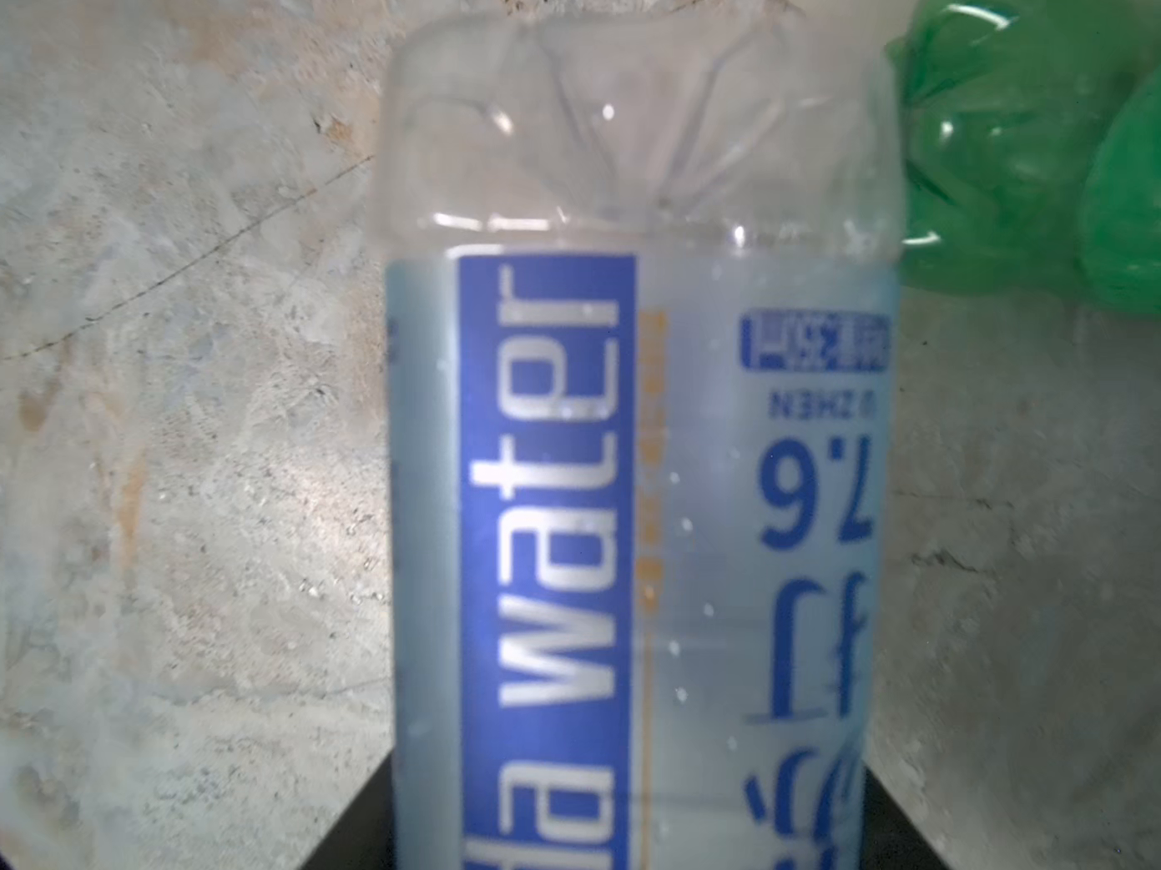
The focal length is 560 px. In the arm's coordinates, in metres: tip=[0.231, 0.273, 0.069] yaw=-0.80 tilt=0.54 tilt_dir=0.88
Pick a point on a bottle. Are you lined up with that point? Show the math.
Bottle: at (1152, 149)
Going straight down, the gripper lands at: (621, 611)
Offset right in the image ~ 0.096 m
Offset up in the image ~ 0.091 m
Image right, in the arm's axes = (cos(yaw), sin(yaw)) = (cos(-0.80), sin(-0.80)) = (0.697, -0.717)
Image up, in the arm's axes = (-sin(yaw), cos(yaw)) = (0.717, 0.697)
Move = offset right * image right + offset up * image up = 0.096 * (0.697, -0.717) + 0.091 * (0.717, 0.697) = (0.132, -0.005) m
Target = tip + move = (0.231, 0.273) + (0.132, -0.005) = (0.363, 0.268) m
Distance to move = sqrt(0.132**2 + (-0.005)**2) = 0.132 m
Lined up (within 0.02 m)? 0.132 >= 0.02, so no
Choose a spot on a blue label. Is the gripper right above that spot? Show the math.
Blue label: at (545, 309)
Going straight down, the gripper lands at: (621, 611)
Offset right in the image ~ -0.002 m
Offset up in the image ~ 0.055 m
Image right, in the arm's axes = (cos(yaw), sin(yaw)) = (cos(-0.80), sin(-0.80)) = (0.697, -0.717)
Image up, in the arm's axes = (-sin(yaw), cos(yaw)) = (0.717, 0.697)
Move = offset right * image right + offset up * image up = -0.002 * (0.697, -0.717) + 0.055 * (0.717, 0.697) = (0.038, 0.040) m
Target = tip + move = (0.231, 0.273) + (0.038, 0.040) = (0.269, 0.313) m
Distance to move = sqrt(0.038**2 + 0.040**2) = 0.055 m
Lined up (within 0.02 m)? 0.055 >= 0.02, so no
